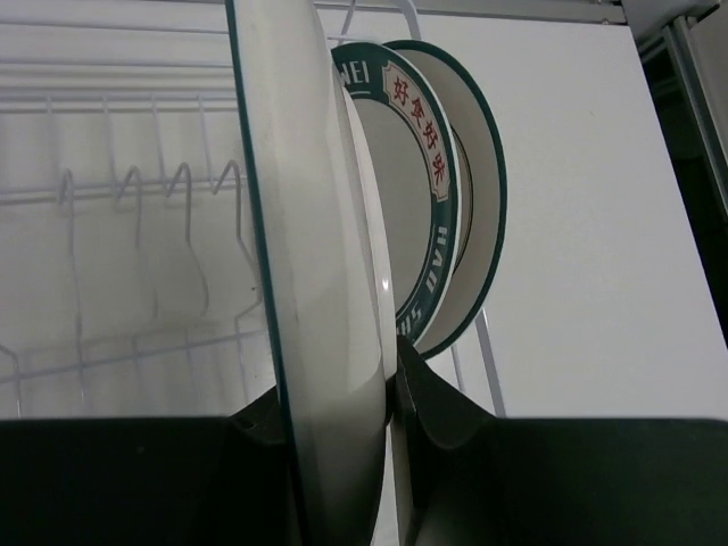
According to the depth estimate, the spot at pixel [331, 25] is 38.8 centimetres from the camera.
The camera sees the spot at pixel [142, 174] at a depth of 31.4 centimetres.
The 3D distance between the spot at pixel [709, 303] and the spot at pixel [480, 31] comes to 37.9 centimetres.
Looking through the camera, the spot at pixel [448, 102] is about 20.6 centimetres away.
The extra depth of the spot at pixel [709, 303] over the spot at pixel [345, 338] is 40.6 centimetres.
